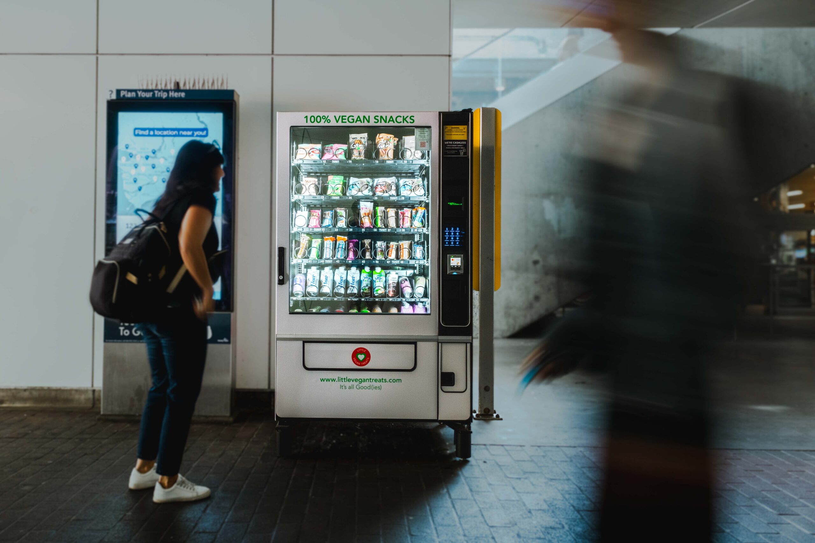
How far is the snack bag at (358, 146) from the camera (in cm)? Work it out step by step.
Opposite edges: (358, 133), (358, 159)
Physical size: about 18.1 cm
Apparent size = 159 - 133 = 26 px
Focal length: about 520 px
Depth = focal length * physical size / apparent size = 520 * 18.1 / 26 = 362.0 cm
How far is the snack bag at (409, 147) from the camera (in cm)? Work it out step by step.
Opposite edges: (409, 135), (409, 159)
Physical size: about 16.4 cm
Apparent size = 159 - 135 = 24 px
Depth = focal length * physical size / apparent size = 520 * 16.4 / 24 = 355.3 cm
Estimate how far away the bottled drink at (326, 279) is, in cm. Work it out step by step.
Opposite edges: (327, 266), (325, 296)
Physical size: about 21.4 cm
Apparent size = sqrt((327 - 325)^2 + (296 - 266)^2) = 30 px
Depth = focal length * physical size / apparent size = 520 * 21.4 / 30 = 370.9 cm
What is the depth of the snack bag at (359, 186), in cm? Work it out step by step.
Opposite edges: (347, 186), (372, 186)
Physical size: about 17.7 cm
Apparent size = 372 - 347 = 25 px
Depth = focal length * physical size / apparent size = 520 * 17.7 / 25 = 368.2 cm
